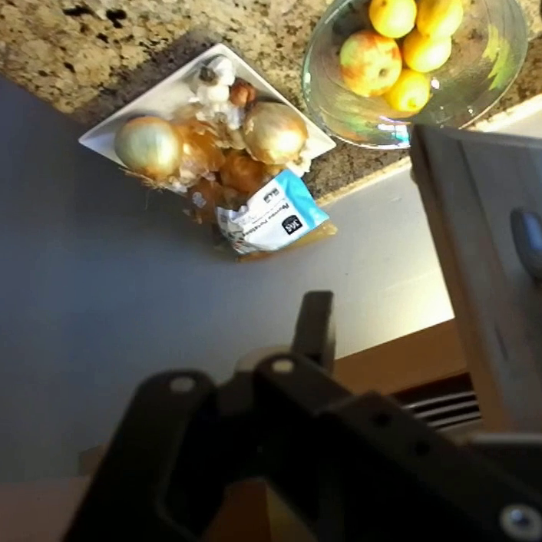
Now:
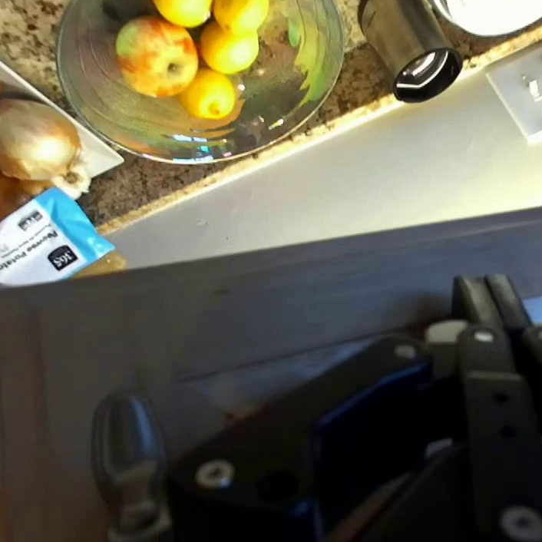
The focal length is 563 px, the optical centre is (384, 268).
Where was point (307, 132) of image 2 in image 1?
[489, 119]
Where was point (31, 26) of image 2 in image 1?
[278, 45]
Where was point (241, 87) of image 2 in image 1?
[435, 83]
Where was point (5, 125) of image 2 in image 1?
[259, 123]
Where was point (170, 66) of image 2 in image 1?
[381, 71]
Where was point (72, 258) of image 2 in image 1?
[298, 225]
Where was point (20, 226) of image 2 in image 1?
[264, 199]
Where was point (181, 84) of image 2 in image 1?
[388, 85]
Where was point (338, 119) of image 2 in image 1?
[517, 106]
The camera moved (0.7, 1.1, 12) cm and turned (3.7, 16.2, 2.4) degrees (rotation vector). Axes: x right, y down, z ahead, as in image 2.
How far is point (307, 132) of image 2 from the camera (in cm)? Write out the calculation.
In image 1: (489, 119)
Lens distortion: small
Without the rotation = (489, 119) rotated by (-3.7, -16.2, -2.4) degrees = (323, 158)
Parallax in y = 158 - 132 = 26 px
Pixels from centre = 158 - 268 = -110 px
Depth = (focal length * move down - pixels from centre * move ahead) / parallax = (563 * 1.1 - (-110) * 12) / 26 = (619.3 - (-1320)) / 26 = 1939.3 / 26 = 74.6 cm
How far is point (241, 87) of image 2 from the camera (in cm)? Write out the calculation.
In image 1: (435, 83)
Lens distortion: small
Without the rotation = (435, 83) rotated by (-3.7, -16.2, -2.4) degrees = (268, 121)
Parallax in y = 121 - 87 = 34 px
Pixels from centre = 121 - 268 = -147 px
Depth = (focal length * move down - pixels from centre * move ahead) / parallax = (563 * 1.1 - (-147) * 12) / 34 = (619.3 - (-1764)) / 34 = 2383.3 / 34 = 70.1 cm
